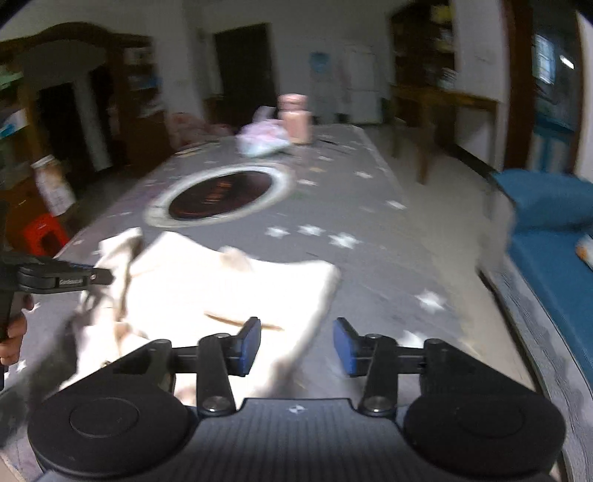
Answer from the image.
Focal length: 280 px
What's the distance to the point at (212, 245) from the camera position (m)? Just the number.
0.37
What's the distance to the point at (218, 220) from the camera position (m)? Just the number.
0.43
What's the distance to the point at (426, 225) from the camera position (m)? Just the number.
1.55
